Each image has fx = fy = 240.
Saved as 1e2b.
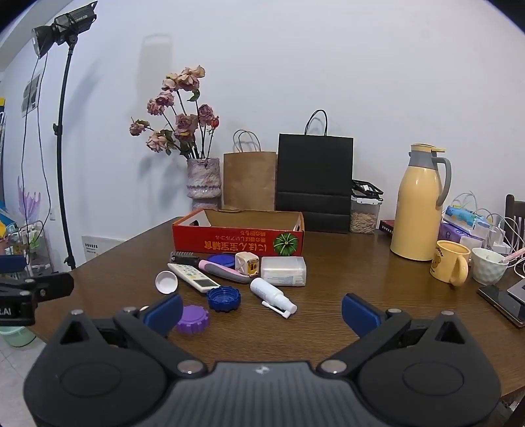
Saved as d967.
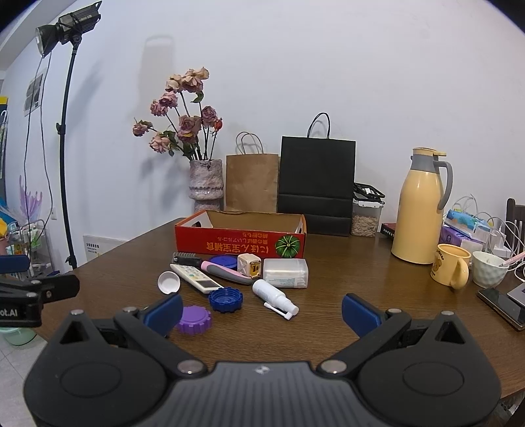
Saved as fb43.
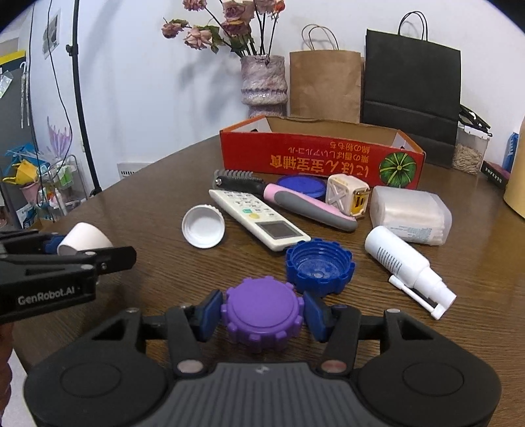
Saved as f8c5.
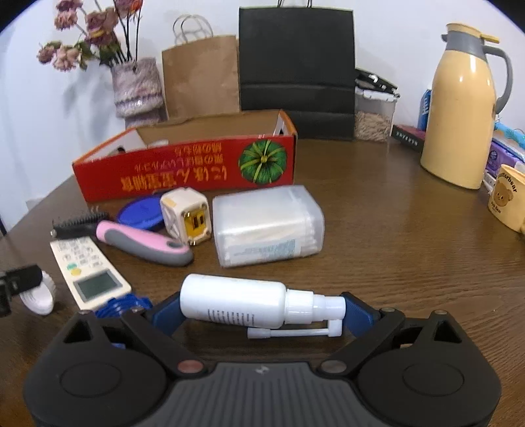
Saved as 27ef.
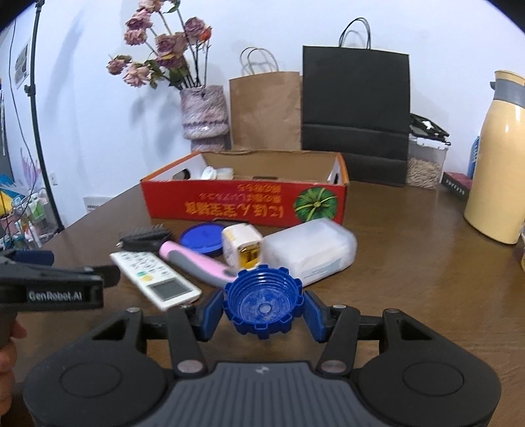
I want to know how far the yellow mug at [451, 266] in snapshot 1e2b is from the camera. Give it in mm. 423 mm
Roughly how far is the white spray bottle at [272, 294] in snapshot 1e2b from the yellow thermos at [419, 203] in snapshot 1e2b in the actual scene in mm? 452 mm
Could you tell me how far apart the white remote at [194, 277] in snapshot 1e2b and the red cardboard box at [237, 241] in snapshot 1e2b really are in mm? 175 mm
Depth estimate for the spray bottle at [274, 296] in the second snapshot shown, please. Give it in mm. 378 mm
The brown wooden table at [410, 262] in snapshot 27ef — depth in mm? 265 mm
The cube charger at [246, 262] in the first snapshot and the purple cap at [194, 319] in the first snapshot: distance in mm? 177 mm
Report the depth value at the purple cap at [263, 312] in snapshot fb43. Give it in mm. 120 mm
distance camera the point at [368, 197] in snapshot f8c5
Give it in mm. 289 mm
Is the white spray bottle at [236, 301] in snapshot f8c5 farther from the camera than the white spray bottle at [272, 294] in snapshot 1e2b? nope
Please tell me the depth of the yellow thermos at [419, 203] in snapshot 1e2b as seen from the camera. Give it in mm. 531 mm
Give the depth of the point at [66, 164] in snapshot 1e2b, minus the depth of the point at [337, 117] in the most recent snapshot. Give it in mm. 599 mm
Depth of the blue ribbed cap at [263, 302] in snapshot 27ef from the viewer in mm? 142 mm
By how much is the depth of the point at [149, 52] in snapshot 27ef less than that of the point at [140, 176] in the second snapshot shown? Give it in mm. 423 mm
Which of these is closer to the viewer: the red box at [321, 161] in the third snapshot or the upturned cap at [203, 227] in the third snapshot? the upturned cap
